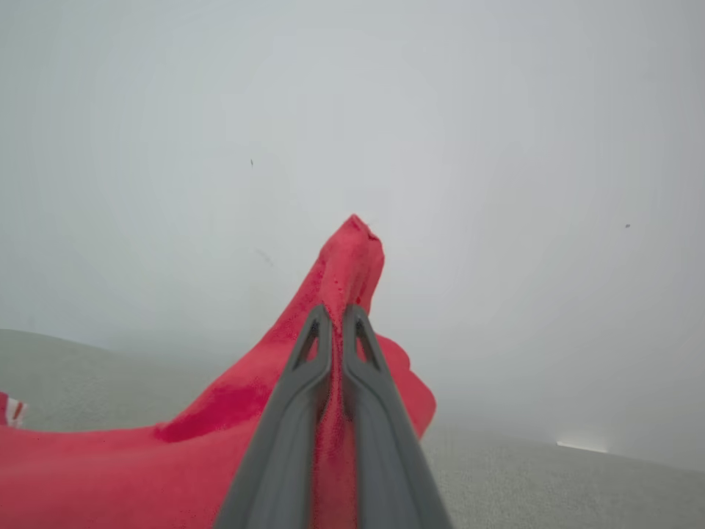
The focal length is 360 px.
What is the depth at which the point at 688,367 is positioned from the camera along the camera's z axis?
39.7 centimetres

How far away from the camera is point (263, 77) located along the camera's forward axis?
0.398 meters

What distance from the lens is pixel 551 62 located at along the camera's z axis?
1.117 ft

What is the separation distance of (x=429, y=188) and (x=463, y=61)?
0.418 ft

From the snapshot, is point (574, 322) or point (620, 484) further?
point (574, 322)

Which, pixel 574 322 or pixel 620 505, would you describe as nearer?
pixel 620 505

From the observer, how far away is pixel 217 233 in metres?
0.469

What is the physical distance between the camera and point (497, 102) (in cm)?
35.9

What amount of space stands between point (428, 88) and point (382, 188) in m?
0.111

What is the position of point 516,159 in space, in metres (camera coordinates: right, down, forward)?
(0.167, -0.107, 0.370)

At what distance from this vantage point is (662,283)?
37.7 cm

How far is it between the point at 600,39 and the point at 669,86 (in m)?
0.077

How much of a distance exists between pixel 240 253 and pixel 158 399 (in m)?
0.199

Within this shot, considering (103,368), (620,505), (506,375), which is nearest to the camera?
(620,505)

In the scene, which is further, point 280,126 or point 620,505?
point 280,126

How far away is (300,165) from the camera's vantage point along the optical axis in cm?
41.8

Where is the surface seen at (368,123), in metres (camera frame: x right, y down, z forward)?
(0.016, -0.153, 0.391)

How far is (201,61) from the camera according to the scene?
1.340 feet

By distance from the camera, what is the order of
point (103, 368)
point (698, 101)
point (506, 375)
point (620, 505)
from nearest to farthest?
point (620, 505) < point (698, 101) < point (103, 368) < point (506, 375)

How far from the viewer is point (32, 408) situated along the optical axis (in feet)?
1.034

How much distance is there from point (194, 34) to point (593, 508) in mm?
604

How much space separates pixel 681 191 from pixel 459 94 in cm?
23.6

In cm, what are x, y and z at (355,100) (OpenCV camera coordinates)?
(0.3, -17.7, 38.7)
